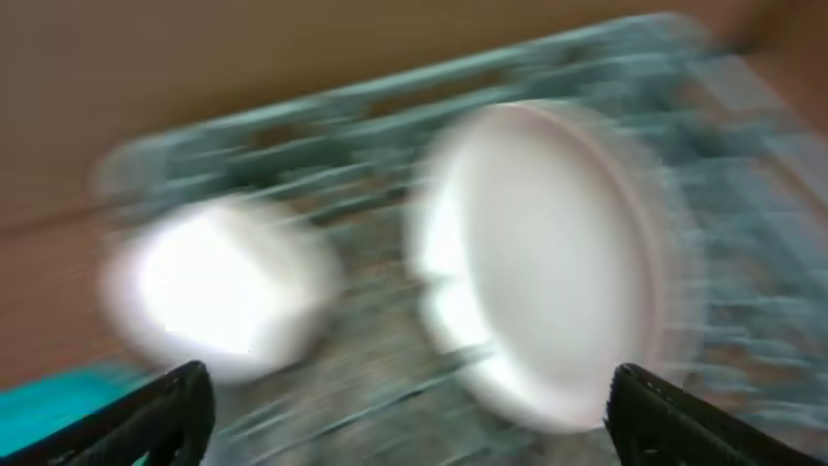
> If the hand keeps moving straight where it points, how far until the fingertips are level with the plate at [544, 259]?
Estimated 16.5 centimetres.
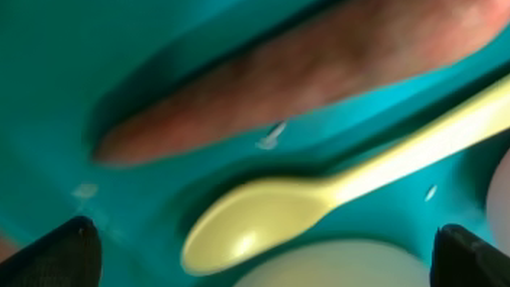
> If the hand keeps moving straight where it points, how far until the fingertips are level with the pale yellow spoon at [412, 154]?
Estimated 5.5 centimetres.
